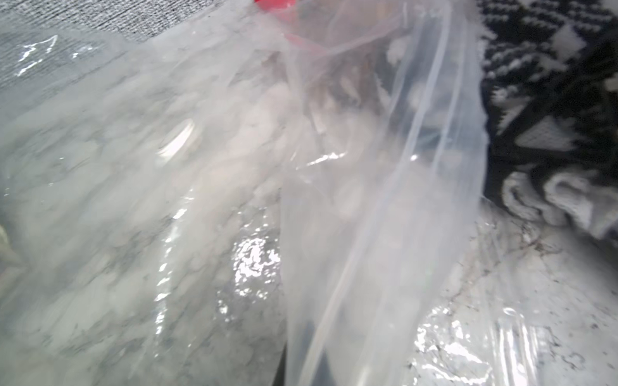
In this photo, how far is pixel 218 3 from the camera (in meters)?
0.393

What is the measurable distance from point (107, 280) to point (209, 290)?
3.46 inches

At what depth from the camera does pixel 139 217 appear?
218 mm

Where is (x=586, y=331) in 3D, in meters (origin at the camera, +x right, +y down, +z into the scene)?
(0.145, 0.068, 0.145)

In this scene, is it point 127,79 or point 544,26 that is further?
point 127,79

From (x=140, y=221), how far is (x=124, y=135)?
0.120 m

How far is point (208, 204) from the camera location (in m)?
0.214

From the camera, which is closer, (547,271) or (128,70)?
(547,271)

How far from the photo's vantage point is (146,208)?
0.728 feet

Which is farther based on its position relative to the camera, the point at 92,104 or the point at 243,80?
the point at 92,104

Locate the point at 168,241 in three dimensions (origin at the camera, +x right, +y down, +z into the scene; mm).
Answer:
(-113, 36, 203)

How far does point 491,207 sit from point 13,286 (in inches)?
14.91

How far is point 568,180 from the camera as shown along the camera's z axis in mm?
137

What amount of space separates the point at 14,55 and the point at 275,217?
1.437 ft

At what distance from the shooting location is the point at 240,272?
18.4cm

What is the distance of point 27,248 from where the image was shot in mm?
227

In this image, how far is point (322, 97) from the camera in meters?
0.251

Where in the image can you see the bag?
(360, 192)
